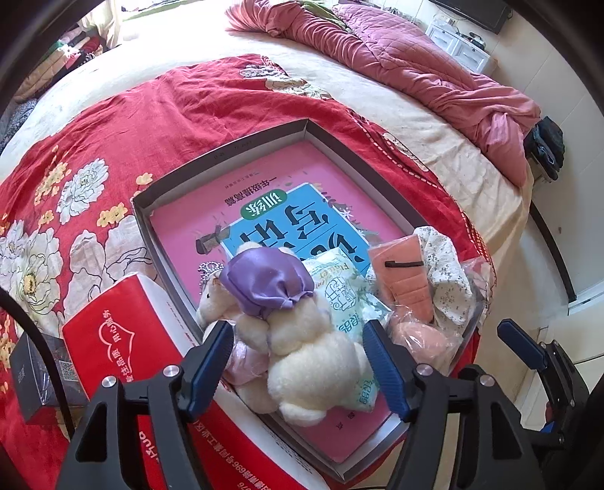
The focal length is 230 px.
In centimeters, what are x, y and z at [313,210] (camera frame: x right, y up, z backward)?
(1.4, 5.3, -22.7)

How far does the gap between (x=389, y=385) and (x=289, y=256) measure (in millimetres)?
81

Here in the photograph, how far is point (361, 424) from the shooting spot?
15.5cm

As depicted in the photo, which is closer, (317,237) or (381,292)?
(381,292)

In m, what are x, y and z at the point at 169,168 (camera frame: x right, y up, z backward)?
(-0.156, 0.114, -0.228)

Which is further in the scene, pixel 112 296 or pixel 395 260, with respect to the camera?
pixel 395 260

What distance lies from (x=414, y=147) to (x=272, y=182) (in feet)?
0.838

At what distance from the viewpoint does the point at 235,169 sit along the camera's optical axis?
0.751 feet

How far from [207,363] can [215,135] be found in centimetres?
27.7

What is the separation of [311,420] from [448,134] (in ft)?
1.841

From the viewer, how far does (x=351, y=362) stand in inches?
4.22

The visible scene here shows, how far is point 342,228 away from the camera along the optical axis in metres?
0.224

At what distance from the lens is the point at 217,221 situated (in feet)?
0.671

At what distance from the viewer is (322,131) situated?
0.797 ft

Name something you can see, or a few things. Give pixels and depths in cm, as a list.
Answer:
- white plush bear (302,339): 10.6 cm
- floral cloth (449,274): 15.3 cm
- bagged peach sponge (418,335): 13.8 cm
- red carton (113,331): 8.5 cm
- folded orange cloth (404,278): 16.6 cm
- shallow grey box (227,150): 21.4 cm

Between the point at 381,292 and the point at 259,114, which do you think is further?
the point at 259,114

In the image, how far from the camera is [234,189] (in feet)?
0.722

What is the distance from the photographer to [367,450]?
134 millimetres
